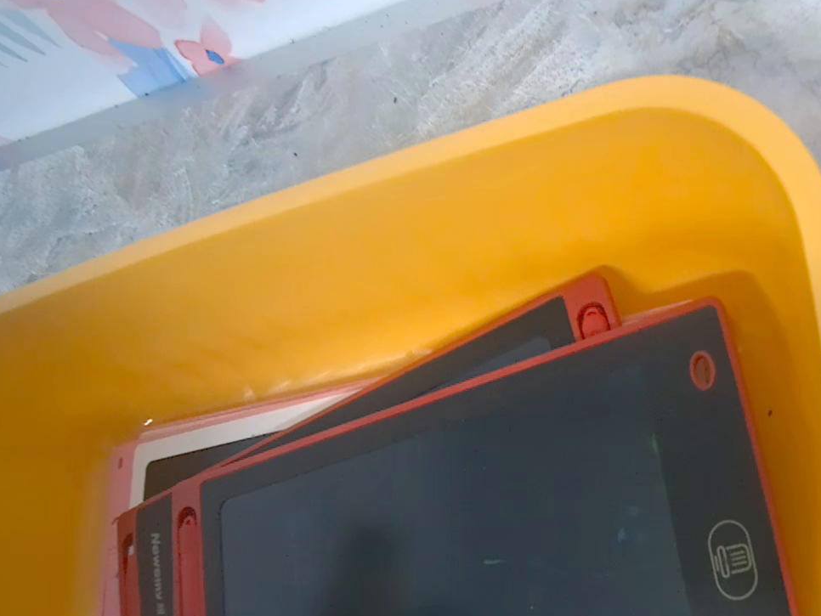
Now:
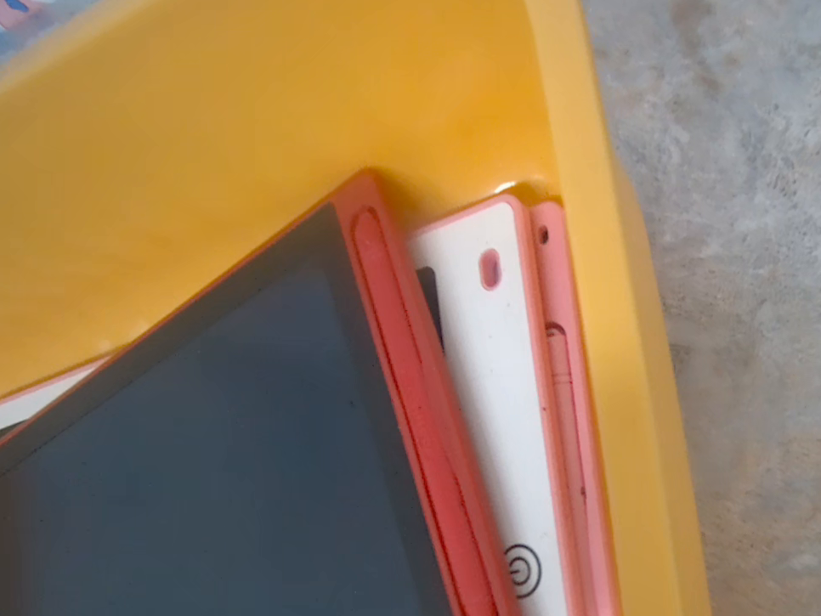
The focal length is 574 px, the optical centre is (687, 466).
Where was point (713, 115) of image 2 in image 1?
out of view
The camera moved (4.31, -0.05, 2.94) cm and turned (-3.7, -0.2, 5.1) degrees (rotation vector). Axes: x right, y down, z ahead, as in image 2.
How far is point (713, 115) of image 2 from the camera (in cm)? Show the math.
In image 1: out of view, so can't triangulate
Depth by eye ≈ 14.6 cm
